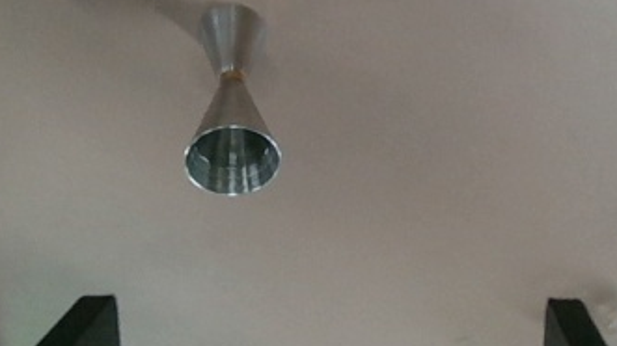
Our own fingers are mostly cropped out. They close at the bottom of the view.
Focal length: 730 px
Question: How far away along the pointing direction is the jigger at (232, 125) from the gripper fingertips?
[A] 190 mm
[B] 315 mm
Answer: [A] 190 mm

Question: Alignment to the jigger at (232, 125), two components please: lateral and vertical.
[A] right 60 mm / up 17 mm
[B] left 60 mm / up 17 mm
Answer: [B] left 60 mm / up 17 mm

